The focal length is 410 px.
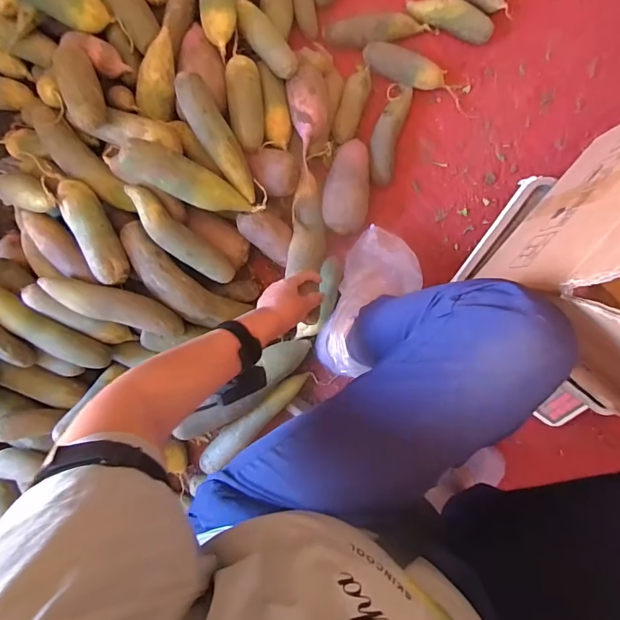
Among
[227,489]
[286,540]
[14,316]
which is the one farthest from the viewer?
[14,316]

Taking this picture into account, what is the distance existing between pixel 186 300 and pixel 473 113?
62.6cm

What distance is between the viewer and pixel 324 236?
0.740 metres

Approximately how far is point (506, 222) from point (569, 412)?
14.05 inches

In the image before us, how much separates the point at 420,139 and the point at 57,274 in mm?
674

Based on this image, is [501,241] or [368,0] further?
[368,0]

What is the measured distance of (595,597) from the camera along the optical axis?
486 mm

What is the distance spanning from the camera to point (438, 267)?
77.8cm

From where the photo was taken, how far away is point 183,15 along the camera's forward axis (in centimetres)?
63.7

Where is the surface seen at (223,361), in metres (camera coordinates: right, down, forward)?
(-0.091, 0.054, 0.433)

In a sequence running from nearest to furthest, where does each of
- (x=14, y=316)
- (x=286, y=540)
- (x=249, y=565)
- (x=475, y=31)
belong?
(x=249, y=565) → (x=286, y=540) → (x=14, y=316) → (x=475, y=31)

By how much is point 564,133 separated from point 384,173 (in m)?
0.349

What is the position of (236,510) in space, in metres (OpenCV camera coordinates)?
(-0.069, 0.190, 0.389)

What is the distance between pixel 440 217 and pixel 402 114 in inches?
7.90

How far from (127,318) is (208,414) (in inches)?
7.82

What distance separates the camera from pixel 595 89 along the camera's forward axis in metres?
0.763

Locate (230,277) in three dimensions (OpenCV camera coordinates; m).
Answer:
(-0.135, -0.056, 0.698)

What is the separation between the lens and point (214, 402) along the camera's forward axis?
1.578 ft

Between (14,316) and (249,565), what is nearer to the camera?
(249,565)

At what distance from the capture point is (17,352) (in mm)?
613

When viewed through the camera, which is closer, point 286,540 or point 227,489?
point 286,540

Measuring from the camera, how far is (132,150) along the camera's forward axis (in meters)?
0.603

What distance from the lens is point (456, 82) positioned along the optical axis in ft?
2.510
